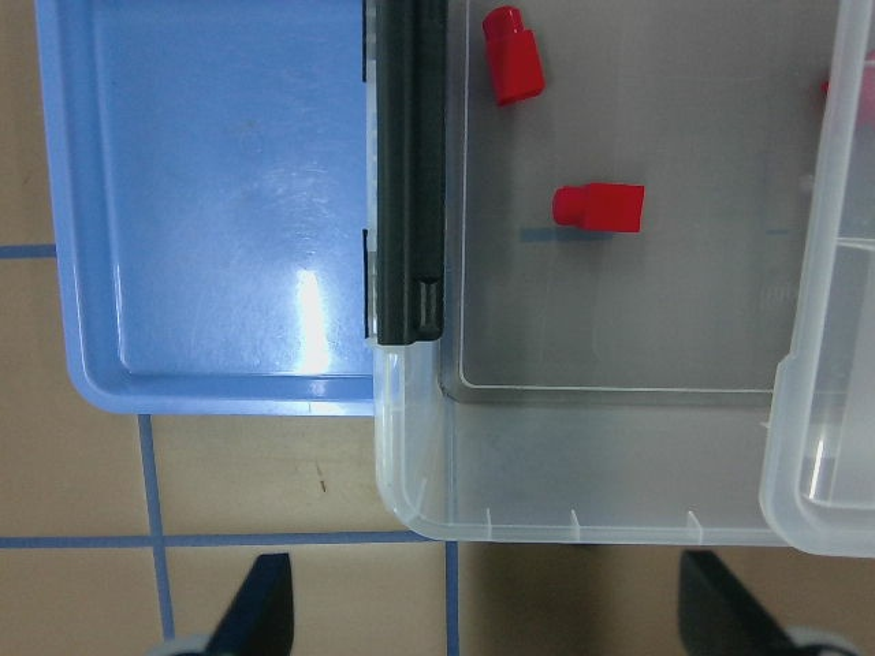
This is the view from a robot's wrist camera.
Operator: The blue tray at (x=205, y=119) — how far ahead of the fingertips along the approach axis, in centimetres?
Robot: 31.6cm
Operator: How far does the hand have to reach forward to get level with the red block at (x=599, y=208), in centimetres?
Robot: 27.7cm
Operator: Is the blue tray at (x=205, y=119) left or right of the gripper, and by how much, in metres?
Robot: Left 0.182m
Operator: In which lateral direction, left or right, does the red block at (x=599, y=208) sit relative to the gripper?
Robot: Right
